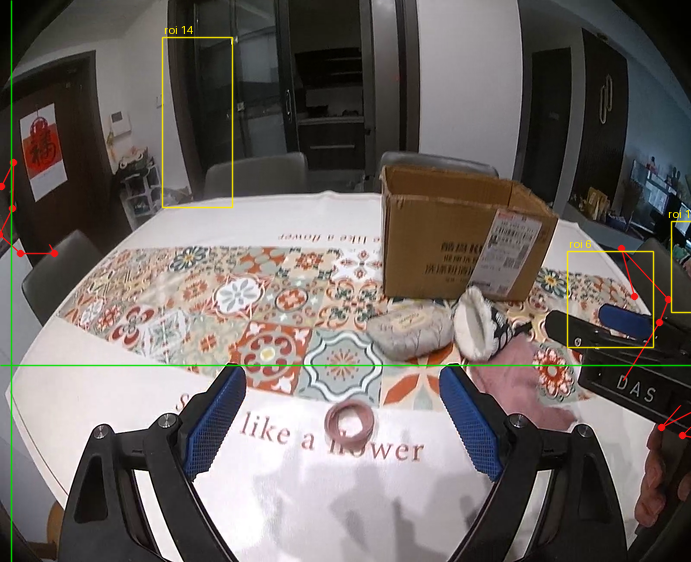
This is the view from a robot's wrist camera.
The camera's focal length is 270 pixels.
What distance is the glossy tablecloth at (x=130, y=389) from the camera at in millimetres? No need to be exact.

257 millimeters

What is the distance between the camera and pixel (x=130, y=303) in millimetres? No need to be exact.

394 millimeters

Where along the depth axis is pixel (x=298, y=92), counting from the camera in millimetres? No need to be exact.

2851 millimeters

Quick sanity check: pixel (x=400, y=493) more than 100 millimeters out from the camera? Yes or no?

yes

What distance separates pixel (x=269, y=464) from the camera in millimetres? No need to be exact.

207 millimeters

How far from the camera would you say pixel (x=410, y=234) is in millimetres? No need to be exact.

297 millimeters

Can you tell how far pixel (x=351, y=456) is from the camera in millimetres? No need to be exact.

214 millimeters

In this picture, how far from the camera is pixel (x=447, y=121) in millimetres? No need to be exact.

1120 millimeters

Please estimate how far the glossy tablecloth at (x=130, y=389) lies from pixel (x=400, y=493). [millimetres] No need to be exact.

350 millimeters

